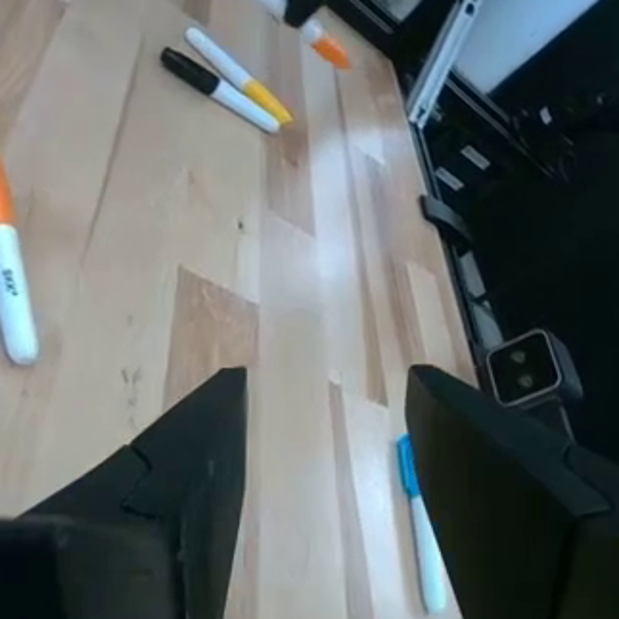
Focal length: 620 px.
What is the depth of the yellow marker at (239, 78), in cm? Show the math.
Actual size ≈ 8.8 cm
Edges: (186, 31), (288, 121)
Size in the image = √((288 − 186)² + (121 − 31)²) = 136 px
Distance from the camera = focal length × actual size / size in the image = 620 × 8.8 / 136 = 40.1 cm
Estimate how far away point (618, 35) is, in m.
2.56
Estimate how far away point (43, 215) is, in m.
0.25
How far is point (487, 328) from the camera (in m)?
0.45
